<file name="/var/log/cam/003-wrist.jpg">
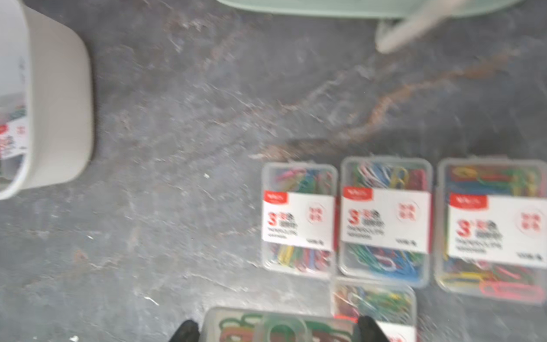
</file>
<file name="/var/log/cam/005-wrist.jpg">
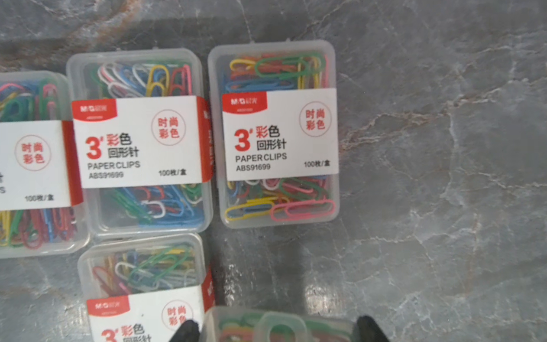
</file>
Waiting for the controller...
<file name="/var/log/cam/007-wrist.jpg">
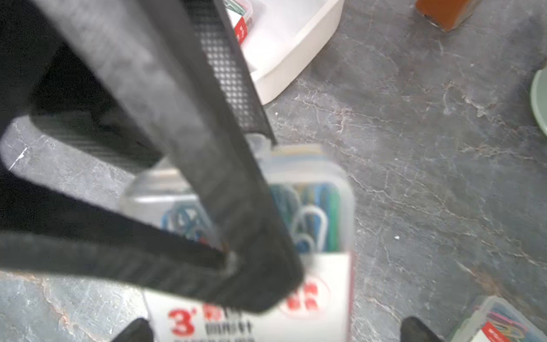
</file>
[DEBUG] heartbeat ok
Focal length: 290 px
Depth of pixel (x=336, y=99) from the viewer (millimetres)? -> About 255 millimetres.
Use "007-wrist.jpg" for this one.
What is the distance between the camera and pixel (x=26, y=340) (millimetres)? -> About 248 millimetres.
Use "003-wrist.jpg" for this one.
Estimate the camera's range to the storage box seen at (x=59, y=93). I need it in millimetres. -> About 249 millimetres.
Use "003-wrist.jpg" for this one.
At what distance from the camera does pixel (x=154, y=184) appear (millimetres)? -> About 266 millimetres.
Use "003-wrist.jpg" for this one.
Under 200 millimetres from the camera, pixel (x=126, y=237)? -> No.
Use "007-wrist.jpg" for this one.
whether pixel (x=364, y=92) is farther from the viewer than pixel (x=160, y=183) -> Yes.
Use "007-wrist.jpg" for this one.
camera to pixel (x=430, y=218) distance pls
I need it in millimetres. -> About 222 millimetres.
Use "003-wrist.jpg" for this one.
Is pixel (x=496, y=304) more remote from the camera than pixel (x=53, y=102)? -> No.
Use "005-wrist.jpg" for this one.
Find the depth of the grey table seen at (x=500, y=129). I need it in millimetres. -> About 144 millimetres.
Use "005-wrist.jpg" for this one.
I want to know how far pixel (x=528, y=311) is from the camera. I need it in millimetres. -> About 158 millimetres.
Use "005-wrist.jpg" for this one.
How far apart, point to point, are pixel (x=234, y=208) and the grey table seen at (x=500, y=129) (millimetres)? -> About 136 millimetres.
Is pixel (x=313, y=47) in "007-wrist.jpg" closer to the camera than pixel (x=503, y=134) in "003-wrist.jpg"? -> No.
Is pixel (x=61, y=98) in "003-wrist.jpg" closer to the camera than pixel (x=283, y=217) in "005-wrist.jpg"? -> No.
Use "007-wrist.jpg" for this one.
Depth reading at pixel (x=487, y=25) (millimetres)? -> About 249 millimetres.
